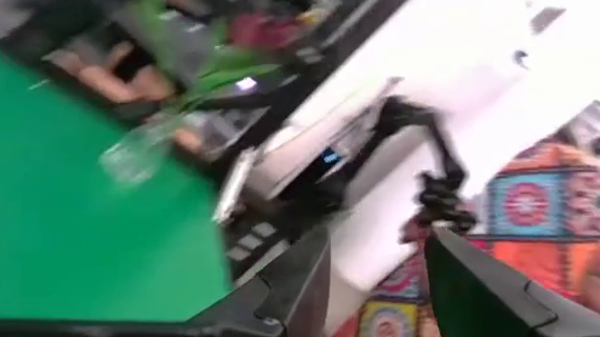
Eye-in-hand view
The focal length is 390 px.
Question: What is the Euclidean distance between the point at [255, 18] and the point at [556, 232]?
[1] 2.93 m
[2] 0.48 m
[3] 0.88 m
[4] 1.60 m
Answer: 4

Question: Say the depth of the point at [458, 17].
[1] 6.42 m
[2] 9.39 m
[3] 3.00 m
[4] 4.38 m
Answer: 3

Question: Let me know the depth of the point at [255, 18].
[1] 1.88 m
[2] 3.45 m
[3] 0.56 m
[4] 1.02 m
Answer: 3

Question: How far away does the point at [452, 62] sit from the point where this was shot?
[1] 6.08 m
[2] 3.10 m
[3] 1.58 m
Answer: 2

